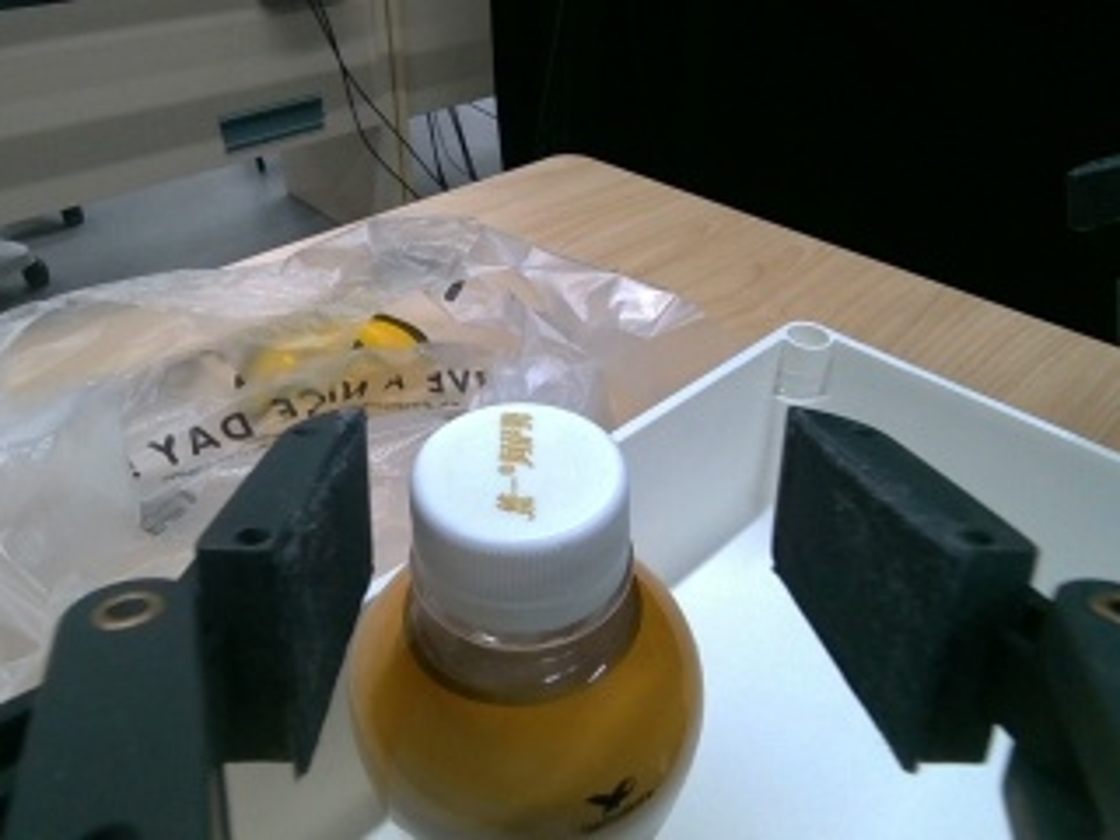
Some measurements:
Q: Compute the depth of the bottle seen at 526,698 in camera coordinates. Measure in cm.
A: 10.7 centimetres
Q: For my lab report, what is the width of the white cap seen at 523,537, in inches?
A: 0.9 inches
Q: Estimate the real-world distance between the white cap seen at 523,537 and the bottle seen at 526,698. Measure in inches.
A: 1.1 inches
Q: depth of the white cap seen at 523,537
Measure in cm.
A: 9.2 centimetres
